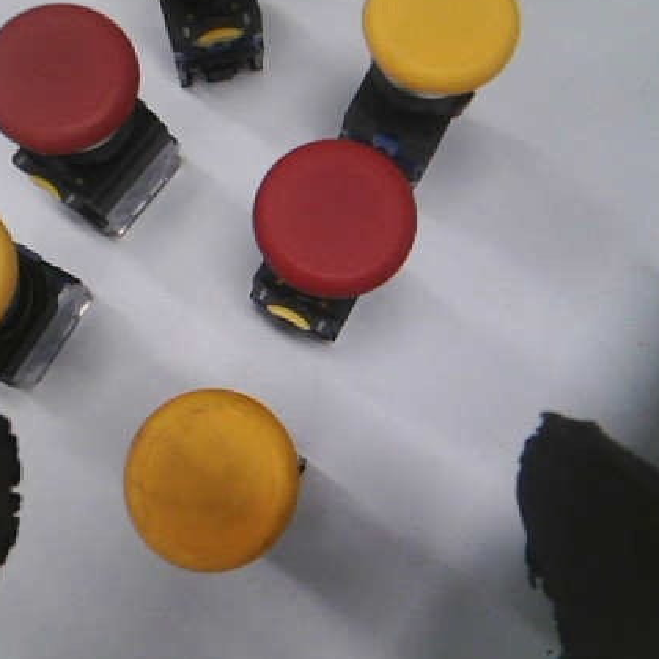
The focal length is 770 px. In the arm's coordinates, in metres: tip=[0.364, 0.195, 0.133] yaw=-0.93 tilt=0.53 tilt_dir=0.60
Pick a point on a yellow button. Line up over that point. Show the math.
Yellow button: at (214, 463)
Going straight down, the gripper lands at: (259, 491)
Offset right in the picture ≈ -0.010 m
Offset up in the picture ≈ 0.005 m
Picture right, in the arm's axes = (cos(yaw), sin(yaw)) = (cos(-0.93), sin(-0.93)) = (0.598, -0.802)
Picture up, in the arm's axes = (-sin(yaw), cos(yaw)) = (0.802, 0.598)
Move = offset right * picture right + offset up * picture up = -0.010 * (0.598, -0.802) + 0.005 * (0.802, 0.598) = (-0.002, 0.011) m
New position = tip + move = (0.364, 0.195) + (-0.002, 0.011) = (0.362, 0.206) m
Length of the move = sqrt((-0.002)^2 + 0.011^2) = 0.011 m
Lined up before the move (within 0.02 m)? 0.011 < 0.02, so yes
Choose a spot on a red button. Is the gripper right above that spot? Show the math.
Red button: at (60, 68)
Going straight down, the gripper lands at: (259, 491)
Offset right in the picture ≈ -0.050 m
Offset up in the picture ≈ 0.096 m
Picture right, in the arm's axes = (cos(yaw), sin(yaw)) = (cos(-0.93), sin(-0.93)) = (0.598, -0.802)
Picture up, in the arm's axes = (-sin(yaw), cos(yaw)) = (0.802, 0.598)
Move = offset right * picture right + offset up * picture up = -0.050 * (0.598, -0.802) + 0.096 * (0.802, 0.598) = (0.047, 0.098) m
New position = tip + move = (0.364, 0.195) + (0.047, 0.098) = (0.411, 0.293) m
Length of the move = sqrt(0.047^2 + 0.098^2) = 0.109 m
Lined up (within 0.02 m)? 0.109 >= 0.02, so no
